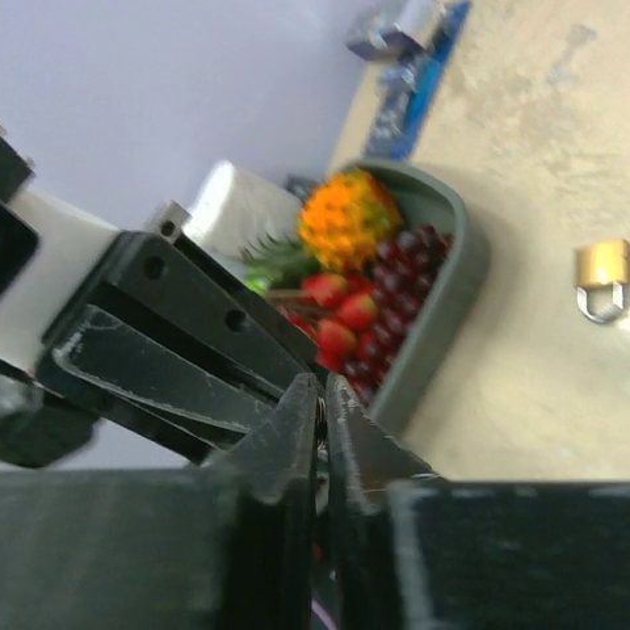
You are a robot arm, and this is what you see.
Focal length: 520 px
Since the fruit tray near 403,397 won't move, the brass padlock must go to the left in the image to meet it.
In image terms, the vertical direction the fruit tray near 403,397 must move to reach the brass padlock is up.
